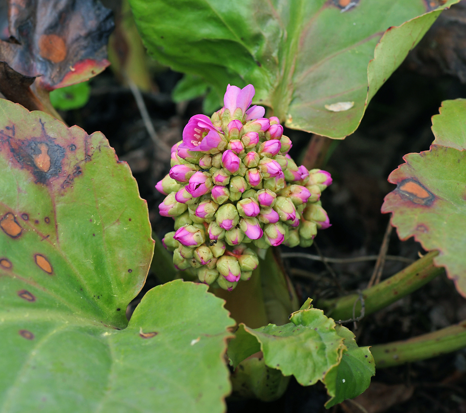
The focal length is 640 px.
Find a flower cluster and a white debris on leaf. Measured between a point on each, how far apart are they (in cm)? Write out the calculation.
Flower cluster: pixel (236, 192), depth ~ 23.0 cm
White debris on leaf: pixel (340, 106), depth ~ 29.0 cm
Offset across the image ~ 6.2 cm
Depth offset = 29.0 - 23.0 = 6.0 cm
Total distance = sqrt(offset across the image**2 + depth offset**2) = sqrt(6.2**2 + 6.0**2) = 8.6 cm
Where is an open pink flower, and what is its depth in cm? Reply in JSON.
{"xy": [200, 135], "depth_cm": 23.3}
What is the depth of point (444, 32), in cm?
34.7
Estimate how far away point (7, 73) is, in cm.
26.9
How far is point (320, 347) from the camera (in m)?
0.21
